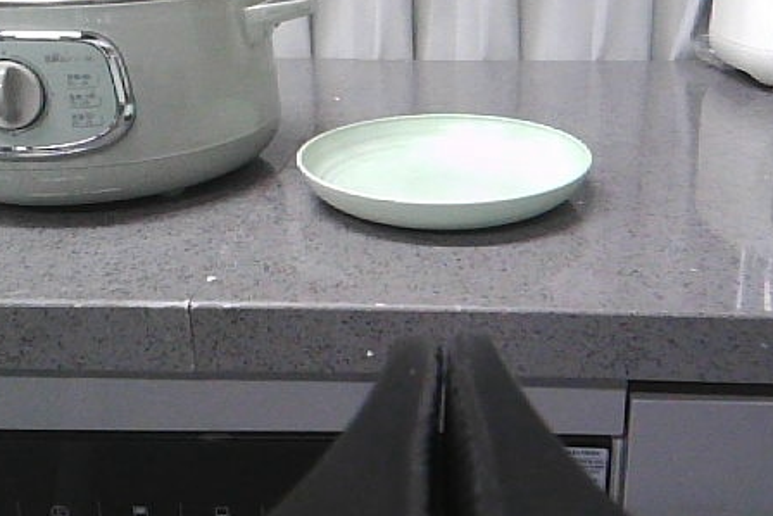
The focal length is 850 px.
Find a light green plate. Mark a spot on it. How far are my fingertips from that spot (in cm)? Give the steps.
Where the fingertips would meet: at (449, 396), depth ≈ 12.0 cm
Light green plate: at (414, 169), depth ≈ 60.7 cm
Forward = object depth − fingertip depth = 60.7 − 12.0 = 48.7 cm
Right of the fingertips ≈ -2.4 cm
Down from the fingertips ≈ -4.0 cm
Distance = √(forward² + right² + down²) = √(48.7² + (-2.4)² + (-4.0)²) = 48.9 cm
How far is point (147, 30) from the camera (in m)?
0.510
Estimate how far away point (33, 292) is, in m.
0.444
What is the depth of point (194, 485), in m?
0.487
